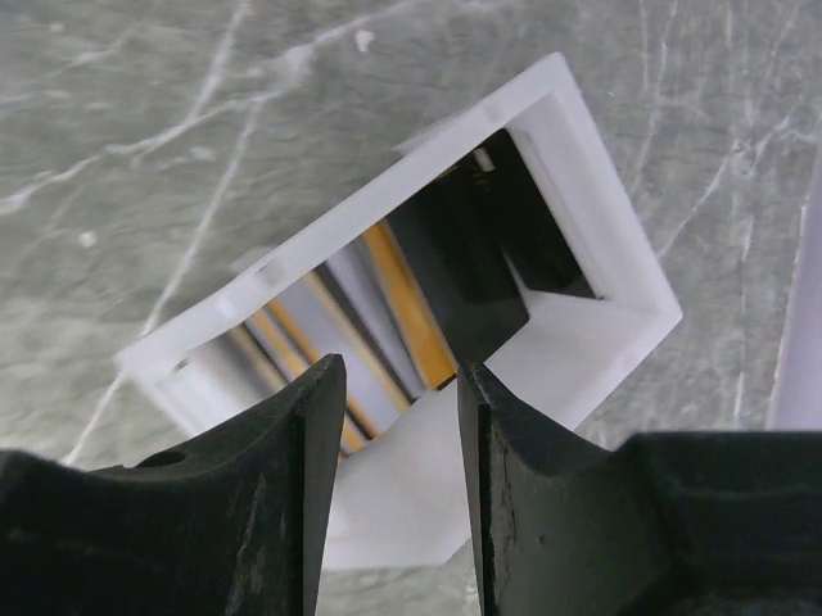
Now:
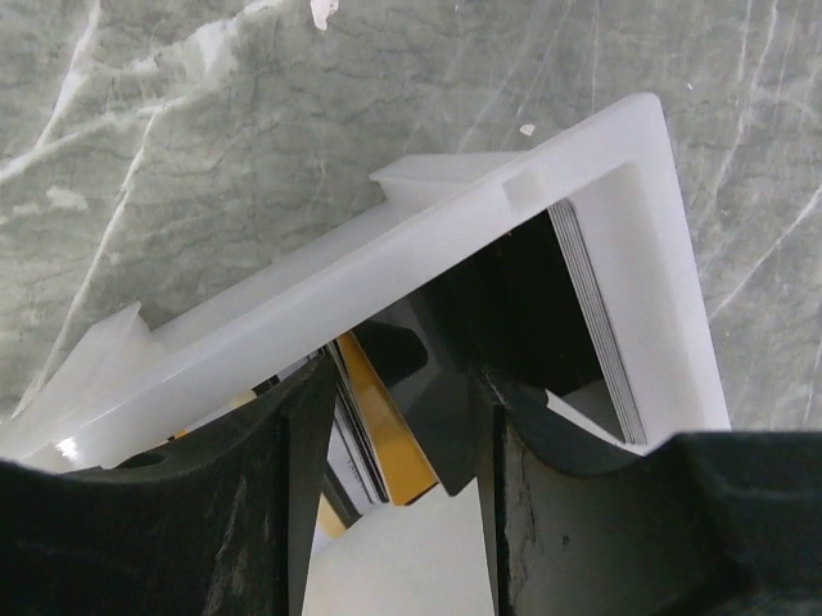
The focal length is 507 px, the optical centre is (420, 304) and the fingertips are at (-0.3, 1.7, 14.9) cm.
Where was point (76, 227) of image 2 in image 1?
[207, 173]
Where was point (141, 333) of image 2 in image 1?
[244, 246]
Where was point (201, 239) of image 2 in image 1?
[284, 185]
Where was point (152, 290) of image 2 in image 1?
[251, 219]
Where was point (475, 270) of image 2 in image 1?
[470, 202]
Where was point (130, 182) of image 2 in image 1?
[242, 145]
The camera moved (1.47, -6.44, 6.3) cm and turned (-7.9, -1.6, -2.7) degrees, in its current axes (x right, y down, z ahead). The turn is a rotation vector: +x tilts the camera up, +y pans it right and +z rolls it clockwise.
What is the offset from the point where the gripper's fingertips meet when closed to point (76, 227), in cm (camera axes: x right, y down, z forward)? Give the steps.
In image 1: (207, 173)
Lens distortion: small
With the camera's turn undone = (207, 173) rotated by (7.9, 1.6, 2.7) degrees = (222, 87)
Disparity in x = 222 - 76 = 146 px
Pixels from centre = 222 - 420 = -198 px
Depth = (focal length * move right - pixels from centre * move ahead) / disparity = (507 * 1.47 - (-198) * 6.3) / 146 = (745.29 - (-1247.4)) / 146 = 1992.69 / 146 = 13.6 cm
Right of the camera = (x - centre x) * depth / focal length = (76 - 420) * 13.6 / 507 = -9.2 cm
Down from the camera = (y - centre y) * depth / focal length = (227 - 304) * 13.6 / 507 = -2.1 cm
Offset = (right, down, depth) - fingertips = (-9.2, -2.1, 13.6) - (-0.3, 1.7, 14.9) = (-8.9, -3.8, -1.3) cm
Is that point where the fingertips would close? no
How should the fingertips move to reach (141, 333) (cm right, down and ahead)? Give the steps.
In image 1: (244, 246)
Lens distortion: small
With the camera's turn undone = (244, 246) rotated by (7.9, 1.6, 2.7) degrees = (260, 166)
Disparity in y = 166 - 333 = -167 px
Pixels from centre = 166 - 304 = -138 px
Depth = (focal length * move down - pixels from centre * move ahead) / disparity = (507 * (-6.44) - (-138) * 6.3) / (-167) = (-3265.08 - (-869.4)) / (-167) = -2395.68 / (-167) = 14.3 cm
Right of the camera = (x - centre x) * depth / focal length = (141 - 420) * 14.3 / 507 = -7.9 cm
Down from the camera = (y - centre y) * depth / focal length = (333 - 304) * 14.3 / 507 = 0.8 cm
Offset = (right, down, depth) - fingertips = (-7.9, 0.8, 14.3) - (-0.3, 1.7, 14.9) = (-7.6, -0.9, -0.6) cm
Is that point where the fingertips would close? no
